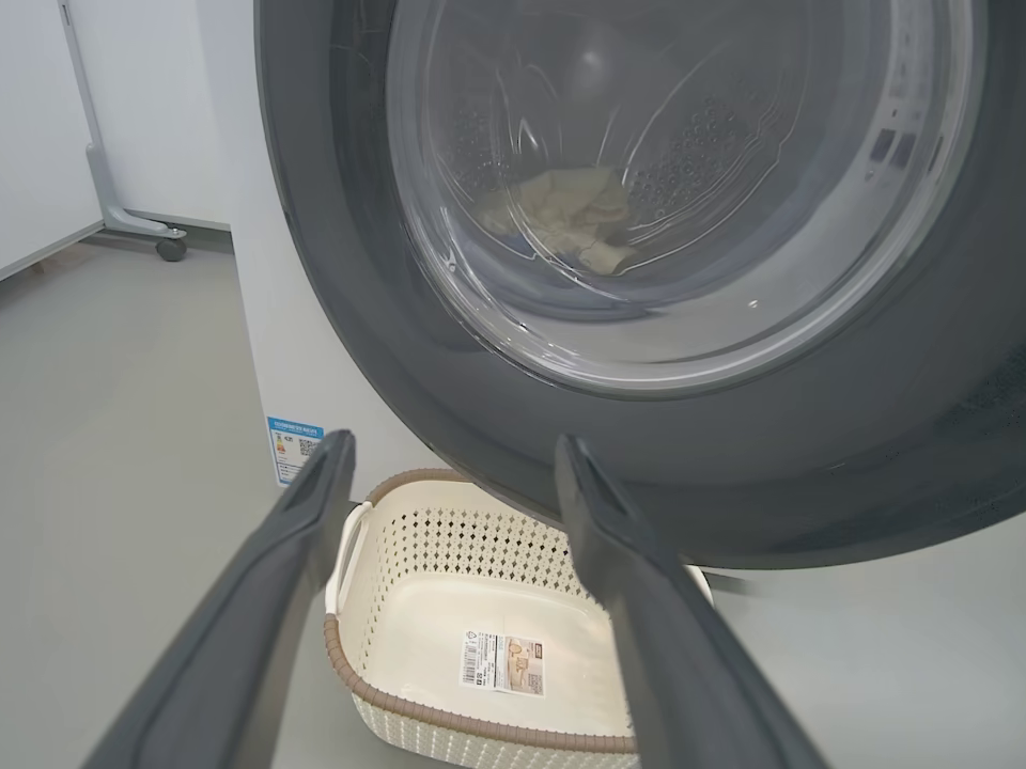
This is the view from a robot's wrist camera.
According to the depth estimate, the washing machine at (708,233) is 38.9 centimeters from the camera.
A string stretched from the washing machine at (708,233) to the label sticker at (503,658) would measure 42.4 centimeters.
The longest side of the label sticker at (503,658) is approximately 7.9 centimeters.
